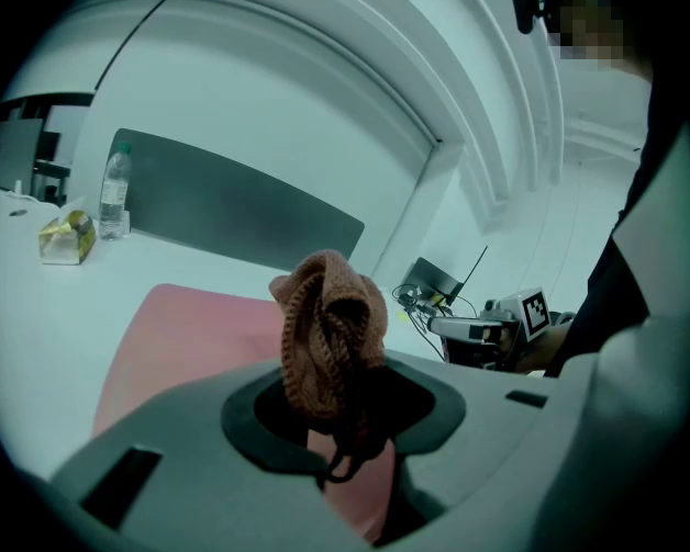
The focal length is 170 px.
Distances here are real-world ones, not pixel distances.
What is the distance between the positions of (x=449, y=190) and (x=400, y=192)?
29.0 centimetres

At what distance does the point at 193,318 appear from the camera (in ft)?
0.638

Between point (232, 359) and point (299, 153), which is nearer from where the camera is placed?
point (232, 359)

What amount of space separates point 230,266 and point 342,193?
59.3 cm

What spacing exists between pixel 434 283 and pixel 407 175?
721 millimetres

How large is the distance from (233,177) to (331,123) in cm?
52.7

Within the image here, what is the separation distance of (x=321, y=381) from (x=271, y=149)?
0.744 meters

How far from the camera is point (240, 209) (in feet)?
1.182

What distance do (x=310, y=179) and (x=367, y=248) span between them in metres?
0.503

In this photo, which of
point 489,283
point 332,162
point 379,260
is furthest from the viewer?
point 489,283

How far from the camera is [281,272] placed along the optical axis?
48.9 centimetres

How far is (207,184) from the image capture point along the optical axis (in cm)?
29.2

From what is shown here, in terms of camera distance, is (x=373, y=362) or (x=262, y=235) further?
(x=262, y=235)

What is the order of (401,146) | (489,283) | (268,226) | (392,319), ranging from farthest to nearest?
(489,283)
(401,146)
(392,319)
(268,226)

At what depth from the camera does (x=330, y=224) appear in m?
0.502

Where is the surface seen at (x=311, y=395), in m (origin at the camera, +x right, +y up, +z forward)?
(-0.016, -0.058, 0.069)

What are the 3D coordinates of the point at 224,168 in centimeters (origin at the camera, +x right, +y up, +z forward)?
(-28.1, 25.2, 29.5)

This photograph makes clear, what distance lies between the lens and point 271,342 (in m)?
0.242

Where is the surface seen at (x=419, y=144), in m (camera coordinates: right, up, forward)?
(0.451, 0.795, 0.795)

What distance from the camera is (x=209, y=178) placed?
11.30 inches

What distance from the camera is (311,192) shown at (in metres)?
0.670

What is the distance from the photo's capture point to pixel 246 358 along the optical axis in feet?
0.636

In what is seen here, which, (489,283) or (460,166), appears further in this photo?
(489,283)
